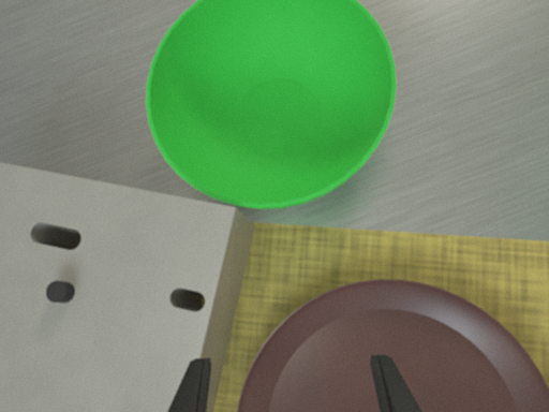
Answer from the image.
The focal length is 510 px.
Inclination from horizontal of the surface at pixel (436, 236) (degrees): 5°
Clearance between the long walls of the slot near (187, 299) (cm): 1.3 centimeters
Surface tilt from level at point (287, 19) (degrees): 58°
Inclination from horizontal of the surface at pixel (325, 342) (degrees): 0°
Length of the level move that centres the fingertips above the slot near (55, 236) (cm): 19.1 centimeters
